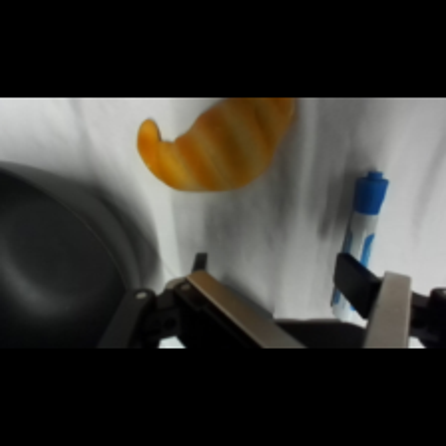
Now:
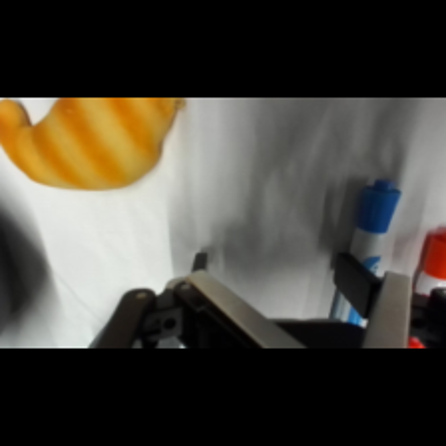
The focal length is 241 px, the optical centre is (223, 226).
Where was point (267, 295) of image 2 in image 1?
hidden
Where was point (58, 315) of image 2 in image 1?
hidden
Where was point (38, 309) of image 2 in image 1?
hidden
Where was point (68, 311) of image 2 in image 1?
hidden
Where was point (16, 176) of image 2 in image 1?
[142, 183]
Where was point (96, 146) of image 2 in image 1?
[237, 155]
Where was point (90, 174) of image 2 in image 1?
[227, 177]
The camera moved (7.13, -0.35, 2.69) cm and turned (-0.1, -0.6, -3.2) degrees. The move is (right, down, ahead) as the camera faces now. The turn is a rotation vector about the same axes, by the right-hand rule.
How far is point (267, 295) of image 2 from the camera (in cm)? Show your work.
In image 1: hidden, so can't triangulate
Depth by eye ≈ 16.5 cm
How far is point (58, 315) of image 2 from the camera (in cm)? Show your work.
In image 1: hidden, so can't triangulate
Depth by eye ≈ 18.5 cm
